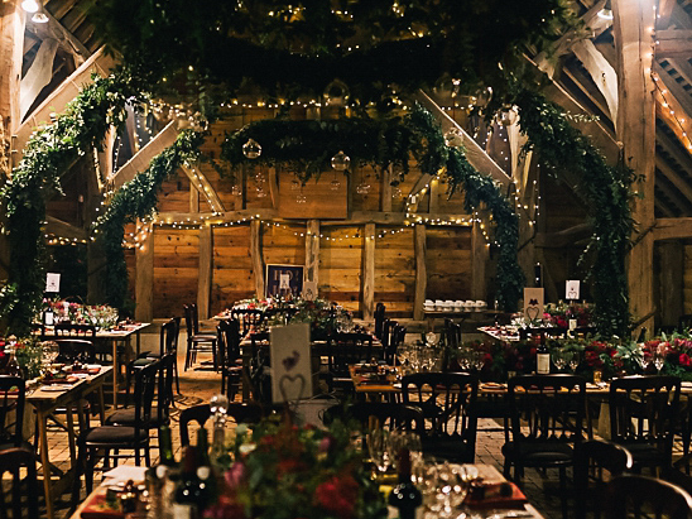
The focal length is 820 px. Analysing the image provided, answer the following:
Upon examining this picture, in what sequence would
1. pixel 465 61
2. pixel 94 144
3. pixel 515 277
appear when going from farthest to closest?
pixel 515 277
pixel 94 144
pixel 465 61

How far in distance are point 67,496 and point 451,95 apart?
157 inches

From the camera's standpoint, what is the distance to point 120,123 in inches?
311

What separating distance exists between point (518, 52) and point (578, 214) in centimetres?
1268

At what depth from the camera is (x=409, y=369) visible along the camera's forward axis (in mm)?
6930

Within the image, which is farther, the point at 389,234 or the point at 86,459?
the point at 389,234

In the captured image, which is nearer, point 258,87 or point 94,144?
point 258,87

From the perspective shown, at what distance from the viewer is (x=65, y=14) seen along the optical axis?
1175 cm

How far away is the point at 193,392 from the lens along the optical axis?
35.3 feet

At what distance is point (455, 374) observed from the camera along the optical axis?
5.51 metres

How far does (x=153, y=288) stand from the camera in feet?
53.6

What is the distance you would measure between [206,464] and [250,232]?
45.6ft

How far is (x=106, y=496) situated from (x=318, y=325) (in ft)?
23.0

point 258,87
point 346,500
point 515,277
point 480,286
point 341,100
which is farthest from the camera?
point 480,286

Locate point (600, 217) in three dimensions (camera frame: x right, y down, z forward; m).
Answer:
(2.60, -0.42, 8.55)

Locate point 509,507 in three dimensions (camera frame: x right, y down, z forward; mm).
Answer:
(629, 954, 3179)

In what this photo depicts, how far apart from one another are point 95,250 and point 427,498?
10.6 m

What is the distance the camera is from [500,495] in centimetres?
331

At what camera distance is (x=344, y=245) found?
1649 cm

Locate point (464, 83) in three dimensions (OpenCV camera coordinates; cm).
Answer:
(58, -86, 411)

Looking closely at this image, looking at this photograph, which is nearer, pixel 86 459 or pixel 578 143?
pixel 86 459

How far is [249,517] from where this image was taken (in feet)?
6.80

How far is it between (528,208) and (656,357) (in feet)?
25.9
